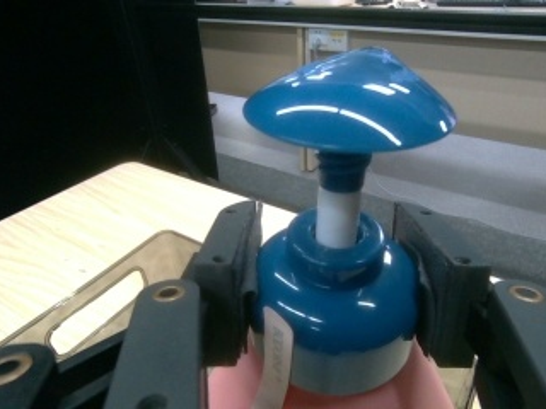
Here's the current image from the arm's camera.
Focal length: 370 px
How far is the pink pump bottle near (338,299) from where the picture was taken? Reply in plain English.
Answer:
7.3 cm or so.
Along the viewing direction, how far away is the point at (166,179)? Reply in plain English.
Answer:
About 57.3 cm from the camera.
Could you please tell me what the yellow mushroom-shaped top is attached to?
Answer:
The top is actually blue.
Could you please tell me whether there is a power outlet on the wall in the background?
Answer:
Yes, there is an outlet on the wall in the background.
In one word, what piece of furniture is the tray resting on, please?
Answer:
Table
